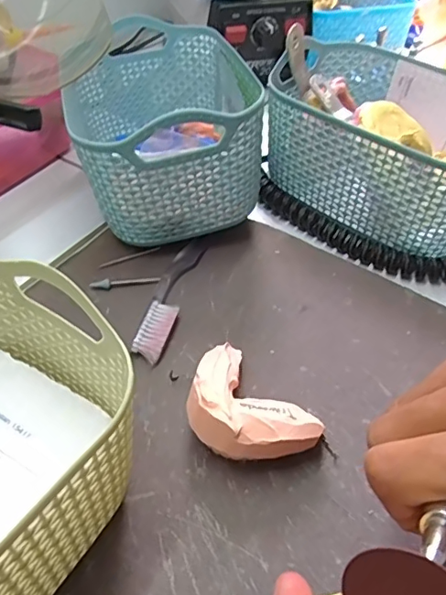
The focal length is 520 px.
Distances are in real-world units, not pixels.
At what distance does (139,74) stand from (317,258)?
0.686 feet

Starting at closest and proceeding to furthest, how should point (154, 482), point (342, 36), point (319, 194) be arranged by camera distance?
point (154, 482)
point (319, 194)
point (342, 36)

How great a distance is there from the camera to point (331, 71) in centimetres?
40.9

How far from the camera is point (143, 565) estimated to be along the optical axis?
215 mm

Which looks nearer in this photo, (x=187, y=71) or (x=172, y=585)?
(x=172, y=585)

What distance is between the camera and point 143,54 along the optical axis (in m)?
0.401

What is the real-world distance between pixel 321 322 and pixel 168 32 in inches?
10.08

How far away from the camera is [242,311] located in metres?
0.313

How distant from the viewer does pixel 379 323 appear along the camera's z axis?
1.023ft

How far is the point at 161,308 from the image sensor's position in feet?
0.983

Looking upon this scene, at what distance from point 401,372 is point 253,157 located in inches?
5.96

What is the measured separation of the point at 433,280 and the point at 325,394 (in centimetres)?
12.4

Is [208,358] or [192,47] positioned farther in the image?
[192,47]

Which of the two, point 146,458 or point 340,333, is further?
point 340,333

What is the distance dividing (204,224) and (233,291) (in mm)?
47

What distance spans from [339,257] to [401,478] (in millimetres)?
208

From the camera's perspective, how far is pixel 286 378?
0.925ft

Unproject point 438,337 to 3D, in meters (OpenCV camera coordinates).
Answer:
(0.126, 0.023, 0.305)

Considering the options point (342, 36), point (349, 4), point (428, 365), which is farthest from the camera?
point (349, 4)

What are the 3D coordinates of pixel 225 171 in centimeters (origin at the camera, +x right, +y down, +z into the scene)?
(0.2, -7.5, 30.4)

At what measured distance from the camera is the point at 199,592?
21.0cm

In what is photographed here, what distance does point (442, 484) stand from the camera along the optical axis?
0.505 ft

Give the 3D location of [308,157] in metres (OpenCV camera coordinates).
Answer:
(0.058, -0.095, 0.349)
